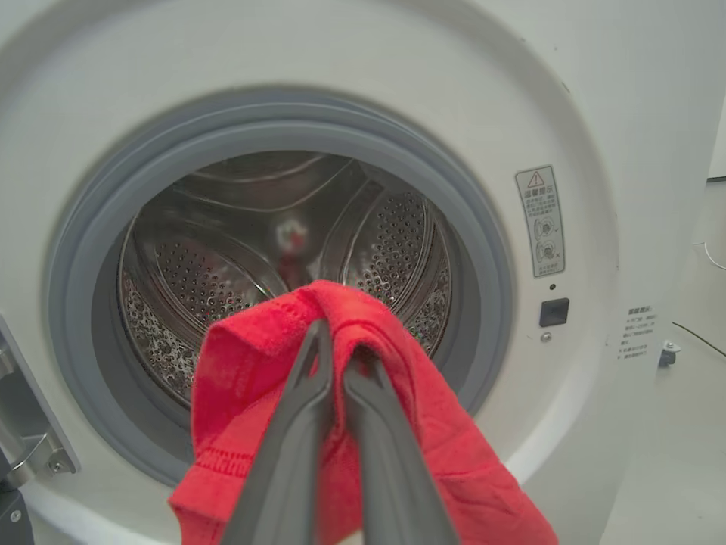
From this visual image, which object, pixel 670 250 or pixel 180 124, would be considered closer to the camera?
pixel 180 124

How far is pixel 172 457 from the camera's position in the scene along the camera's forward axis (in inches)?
10.65

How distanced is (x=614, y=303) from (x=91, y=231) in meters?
0.356

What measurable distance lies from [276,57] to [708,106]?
26.6cm

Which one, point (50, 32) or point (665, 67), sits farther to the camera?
point (665, 67)

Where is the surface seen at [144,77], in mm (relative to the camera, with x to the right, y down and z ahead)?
(-112, -101, 182)

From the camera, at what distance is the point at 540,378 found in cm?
30.6

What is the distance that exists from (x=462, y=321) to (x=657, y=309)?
14.6cm

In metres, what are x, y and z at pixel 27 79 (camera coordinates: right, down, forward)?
(-0.166, -0.097, 0.166)

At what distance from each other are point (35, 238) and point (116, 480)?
19.9 centimetres

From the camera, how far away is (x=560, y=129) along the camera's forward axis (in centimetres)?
23.6

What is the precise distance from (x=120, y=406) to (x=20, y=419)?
0.067 meters

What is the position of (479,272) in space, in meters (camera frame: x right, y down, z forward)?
(0.079, 0.001, 0.260)

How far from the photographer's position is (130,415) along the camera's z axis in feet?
0.835

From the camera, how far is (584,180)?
0.819ft

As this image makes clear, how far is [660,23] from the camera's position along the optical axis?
214 millimetres

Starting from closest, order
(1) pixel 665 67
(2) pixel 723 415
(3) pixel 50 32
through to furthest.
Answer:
(3) pixel 50 32
(1) pixel 665 67
(2) pixel 723 415

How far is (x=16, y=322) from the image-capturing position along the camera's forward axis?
0.210m

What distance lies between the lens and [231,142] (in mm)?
207

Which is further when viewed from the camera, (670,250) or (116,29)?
(670,250)

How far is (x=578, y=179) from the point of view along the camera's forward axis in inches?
9.86

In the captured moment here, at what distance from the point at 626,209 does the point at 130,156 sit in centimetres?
30.8

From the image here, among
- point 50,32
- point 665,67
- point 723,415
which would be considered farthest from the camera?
point 723,415
